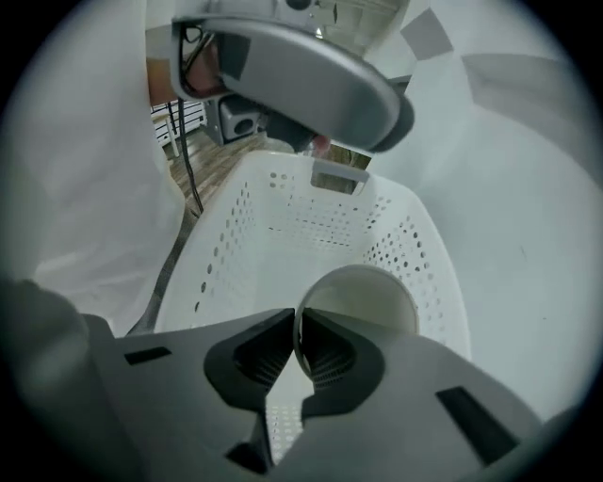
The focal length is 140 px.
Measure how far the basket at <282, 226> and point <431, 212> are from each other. 27.4 inches
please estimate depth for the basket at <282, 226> 11.4 inches
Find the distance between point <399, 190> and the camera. 7.7 inches
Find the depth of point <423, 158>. 21.5 inches
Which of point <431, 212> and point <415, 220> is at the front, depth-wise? point <415, 220>
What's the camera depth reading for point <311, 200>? 9.5 inches
